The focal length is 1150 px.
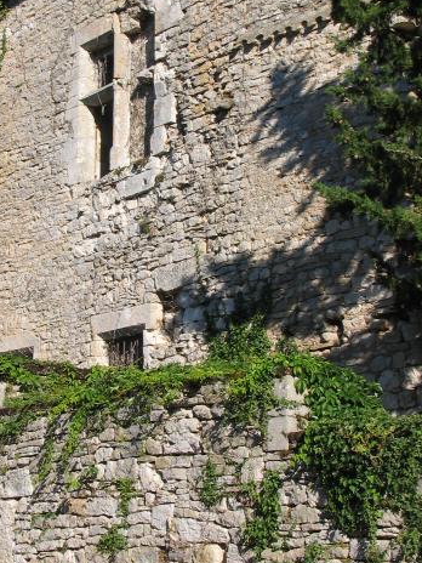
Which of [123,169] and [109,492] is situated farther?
[123,169]

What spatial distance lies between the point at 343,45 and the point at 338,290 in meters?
2.29

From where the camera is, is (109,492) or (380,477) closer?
(380,477)

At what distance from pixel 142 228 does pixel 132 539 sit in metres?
4.63

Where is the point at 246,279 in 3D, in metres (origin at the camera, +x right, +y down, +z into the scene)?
(0.35, -0.02, 11.48)

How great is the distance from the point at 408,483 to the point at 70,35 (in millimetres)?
9271

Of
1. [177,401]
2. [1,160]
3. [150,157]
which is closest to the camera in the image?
[177,401]

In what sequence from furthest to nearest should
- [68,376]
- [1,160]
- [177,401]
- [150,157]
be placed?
[1,160] → [150,157] → [68,376] → [177,401]

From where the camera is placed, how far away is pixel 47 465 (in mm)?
9967

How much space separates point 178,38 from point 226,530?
654 cm

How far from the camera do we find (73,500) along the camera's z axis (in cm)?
967

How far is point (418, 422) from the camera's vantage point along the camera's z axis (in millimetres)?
7323

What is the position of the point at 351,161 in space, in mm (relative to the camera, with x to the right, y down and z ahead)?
(1143, -978, 9407)

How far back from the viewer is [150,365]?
12.1 metres

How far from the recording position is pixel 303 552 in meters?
7.77

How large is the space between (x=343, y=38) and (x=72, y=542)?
530 centimetres

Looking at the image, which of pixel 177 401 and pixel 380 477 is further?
pixel 177 401

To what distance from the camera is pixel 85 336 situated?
524 inches

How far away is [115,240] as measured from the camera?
13213 mm

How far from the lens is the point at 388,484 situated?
7.33 meters

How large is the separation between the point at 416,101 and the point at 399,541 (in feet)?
11.0

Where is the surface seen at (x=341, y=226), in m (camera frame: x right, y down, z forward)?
(1.21, -0.51, 10.69)

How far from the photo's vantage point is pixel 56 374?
1096cm
